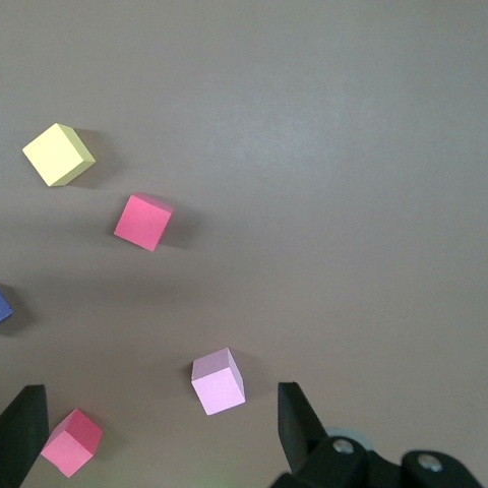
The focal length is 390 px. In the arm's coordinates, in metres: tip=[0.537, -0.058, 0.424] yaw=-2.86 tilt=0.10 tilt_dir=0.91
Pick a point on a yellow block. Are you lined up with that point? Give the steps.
Yellow block: at (57, 153)
Where the gripper would land: (201, 236)
Offset right in the picture ≈ -0.183 m
Offset up in the picture ≈ 0.120 m
Picture right, in the arm's axes = (cos(yaw), sin(yaw)) = (cos(-2.86), sin(-2.86)) = (-0.961, -0.278)
Picture up, in the arm's axes = (-sin(yaw), cos(yaw)) = (0.278, -0.961)
Move = offset right × picture right + offset up × picture up = -0.183 × (-0.961, -0.278) + 0.120 × (0.278, -0.961) = (0.209, -0.064) m
New position = tip + move = (0.537, -0.058) + (0.209, -0.064) = (0.746, -0.122) m
Distance to move = √(0.209² + (-0.064)²) = 0.219 m
Lined up (within 0.02 m)? 0.219 ≥ 0.02, so no
